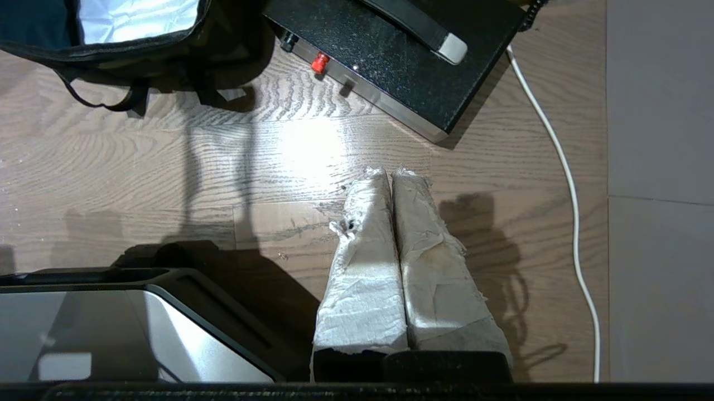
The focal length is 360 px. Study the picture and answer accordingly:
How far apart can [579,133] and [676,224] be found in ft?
0.609

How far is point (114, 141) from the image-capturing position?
1.978 ft

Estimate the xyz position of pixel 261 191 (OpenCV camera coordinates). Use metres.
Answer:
(-0.160, -0.017, 0.598)

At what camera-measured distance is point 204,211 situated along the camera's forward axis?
23.84 inches

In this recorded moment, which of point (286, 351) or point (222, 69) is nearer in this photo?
point (286, 351)

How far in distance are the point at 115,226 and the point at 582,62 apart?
31.67 inches

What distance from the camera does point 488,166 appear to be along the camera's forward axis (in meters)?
0.574

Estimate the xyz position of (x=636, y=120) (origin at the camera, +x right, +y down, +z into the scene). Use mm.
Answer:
(385, -114, 497)

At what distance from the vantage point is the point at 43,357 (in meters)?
0.357

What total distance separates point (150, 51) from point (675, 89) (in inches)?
25.16

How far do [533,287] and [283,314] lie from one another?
41.7 cm

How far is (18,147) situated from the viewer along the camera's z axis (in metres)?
0.614

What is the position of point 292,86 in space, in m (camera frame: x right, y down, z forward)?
(-0.106, -0.187, 0.581)

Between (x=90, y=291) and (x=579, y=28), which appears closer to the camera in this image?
(x=90, y=291)

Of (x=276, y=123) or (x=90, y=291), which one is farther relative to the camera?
(x=276, y=123)

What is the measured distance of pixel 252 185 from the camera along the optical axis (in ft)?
1.961

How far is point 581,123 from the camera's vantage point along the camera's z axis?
22.04 inches

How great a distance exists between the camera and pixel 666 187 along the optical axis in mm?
455

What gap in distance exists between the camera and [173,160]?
1.970 feet

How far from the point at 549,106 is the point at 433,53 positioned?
254 mm

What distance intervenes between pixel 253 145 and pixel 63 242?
37.8 cm
